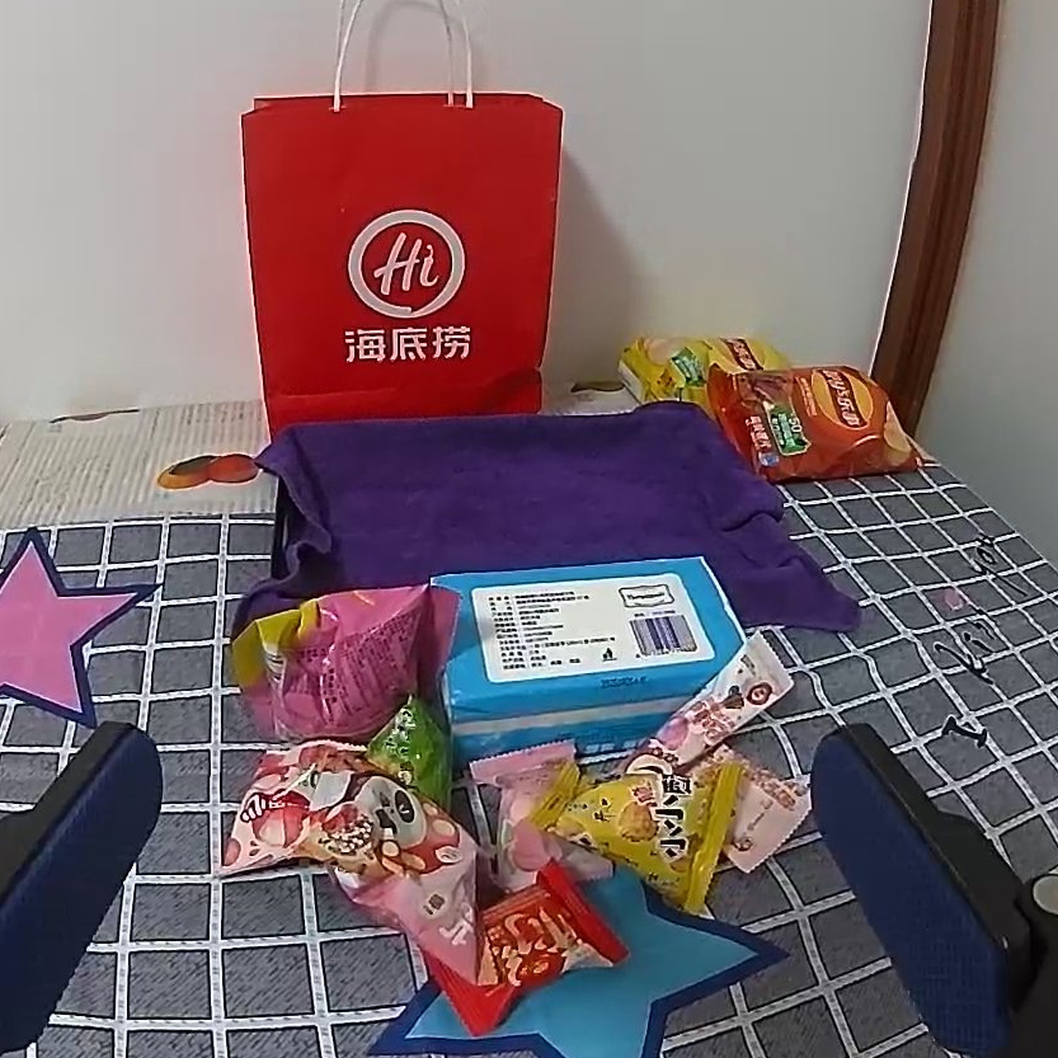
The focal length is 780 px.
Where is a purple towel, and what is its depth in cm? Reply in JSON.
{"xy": [385, 503], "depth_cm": 55.6}
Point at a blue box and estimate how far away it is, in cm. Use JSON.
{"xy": [575, 653], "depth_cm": 37.0}
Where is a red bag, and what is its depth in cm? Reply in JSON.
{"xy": [399, 217], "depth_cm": 52.3}
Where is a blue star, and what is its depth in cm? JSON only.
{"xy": [597, 1025], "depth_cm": 26.0}
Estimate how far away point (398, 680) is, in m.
0.342
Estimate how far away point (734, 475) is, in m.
0.552
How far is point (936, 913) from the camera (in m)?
0.068
